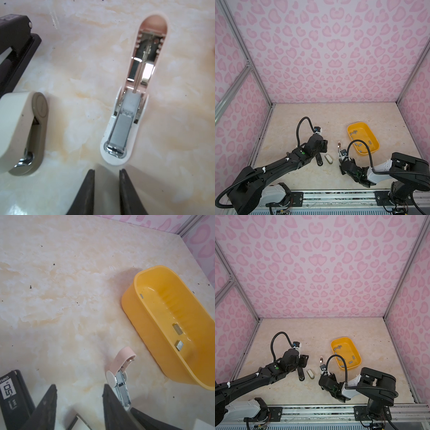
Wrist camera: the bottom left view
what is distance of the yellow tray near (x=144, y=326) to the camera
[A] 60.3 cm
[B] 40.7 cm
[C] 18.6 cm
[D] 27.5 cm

D

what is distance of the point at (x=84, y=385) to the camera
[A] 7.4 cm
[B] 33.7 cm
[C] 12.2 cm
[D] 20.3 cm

D

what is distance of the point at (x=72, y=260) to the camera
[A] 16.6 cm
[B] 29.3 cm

B

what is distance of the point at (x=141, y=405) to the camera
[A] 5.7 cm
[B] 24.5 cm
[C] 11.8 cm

B

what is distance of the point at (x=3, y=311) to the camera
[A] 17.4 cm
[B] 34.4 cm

A

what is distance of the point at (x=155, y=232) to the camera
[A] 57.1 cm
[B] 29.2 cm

A

